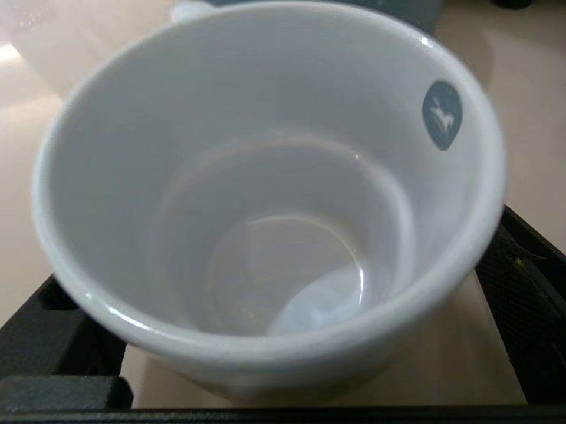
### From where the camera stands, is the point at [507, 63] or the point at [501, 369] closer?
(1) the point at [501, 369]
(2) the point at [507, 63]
1

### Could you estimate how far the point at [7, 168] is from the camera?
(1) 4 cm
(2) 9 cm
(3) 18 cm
3

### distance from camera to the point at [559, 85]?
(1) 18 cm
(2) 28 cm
1

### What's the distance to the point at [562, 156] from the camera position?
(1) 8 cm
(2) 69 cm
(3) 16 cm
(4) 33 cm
3

